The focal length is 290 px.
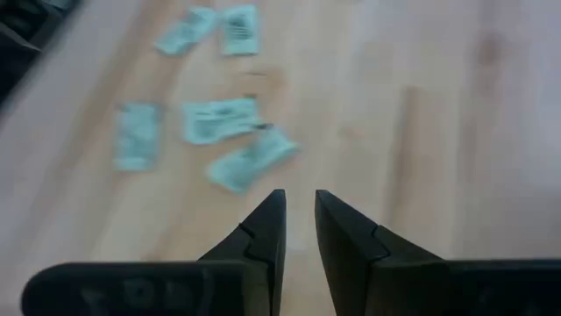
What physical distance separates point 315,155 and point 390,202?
0.057 meters

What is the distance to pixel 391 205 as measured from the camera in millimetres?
180

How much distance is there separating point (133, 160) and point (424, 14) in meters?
0.260

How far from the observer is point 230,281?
0.115 ft

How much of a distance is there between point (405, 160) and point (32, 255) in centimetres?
25.8

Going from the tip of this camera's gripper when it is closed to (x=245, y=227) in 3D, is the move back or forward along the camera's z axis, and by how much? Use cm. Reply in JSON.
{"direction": "back", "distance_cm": 3.4}

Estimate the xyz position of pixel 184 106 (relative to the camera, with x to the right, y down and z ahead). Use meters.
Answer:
(-0.074, -0.039, 0.225)

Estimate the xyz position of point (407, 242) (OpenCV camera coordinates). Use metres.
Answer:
(0.031, 0.021, 0.069)

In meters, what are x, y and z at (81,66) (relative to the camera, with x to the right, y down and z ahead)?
(-0.175, -0.081, 0.252)

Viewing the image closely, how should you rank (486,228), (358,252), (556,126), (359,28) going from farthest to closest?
1. (359,28)
2. (556,126)
3. (486,228)
4. (358,252)

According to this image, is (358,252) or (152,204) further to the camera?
(152,204)

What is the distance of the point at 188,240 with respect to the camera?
18.4 centimetres

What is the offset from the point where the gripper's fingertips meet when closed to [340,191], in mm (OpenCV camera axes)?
(30, 4, 78)

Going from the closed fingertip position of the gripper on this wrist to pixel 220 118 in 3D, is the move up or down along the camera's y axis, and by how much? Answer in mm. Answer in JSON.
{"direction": "up", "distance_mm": 47}

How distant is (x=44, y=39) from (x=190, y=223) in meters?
0.226

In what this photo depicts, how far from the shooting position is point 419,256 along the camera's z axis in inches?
2.45

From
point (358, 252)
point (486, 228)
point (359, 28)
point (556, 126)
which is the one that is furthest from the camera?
point (359, 28)

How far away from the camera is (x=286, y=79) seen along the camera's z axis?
0.225m

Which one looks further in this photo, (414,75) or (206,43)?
(206,43)

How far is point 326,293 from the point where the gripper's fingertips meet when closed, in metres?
0.084

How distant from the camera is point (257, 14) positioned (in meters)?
0.255

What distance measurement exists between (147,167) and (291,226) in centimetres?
11.2

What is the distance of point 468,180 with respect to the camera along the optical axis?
0.595ft

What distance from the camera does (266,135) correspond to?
20.1cm

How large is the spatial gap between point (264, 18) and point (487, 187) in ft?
0.708

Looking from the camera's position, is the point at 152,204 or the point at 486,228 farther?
the point at 152,204

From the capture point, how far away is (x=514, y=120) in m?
0.194
